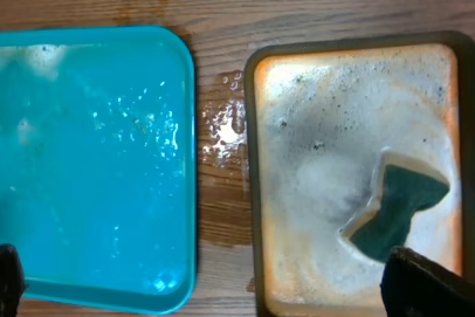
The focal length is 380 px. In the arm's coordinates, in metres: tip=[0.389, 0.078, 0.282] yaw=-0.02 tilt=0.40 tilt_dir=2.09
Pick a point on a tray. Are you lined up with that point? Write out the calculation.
Tray: at (33, 121)
Going straight down, the gripper lands at: (262, 139)
Gap right in the image ~ -0.259 m
Gap up in the image ~ 0.011 m
Image right, in the arm's axes = (cos(yaw), sin(yaw)) = (cos(-0.02), sin(-0.02)) = (1.000, -0.020)
Image up, in the arm's axes = (-sin(yaw), cos(yaw)) = (0.020, 1.000)
Move = gap right * image right + gap up * image up = -0.259 * (1.000, -0.020) + 0.011 * (0.020, 1.000) = (-0.259, 0.016) m
Goal = tip + move = (0.389, 0.078) + (-0.259, 0.016) = (0.130, 0.094) m
Length of the move = sqrt((-0.259)**2 + 0.016**2) = 0.259 m
Lined up (within 0.02 m)? 0.259 >= 0.02, so no
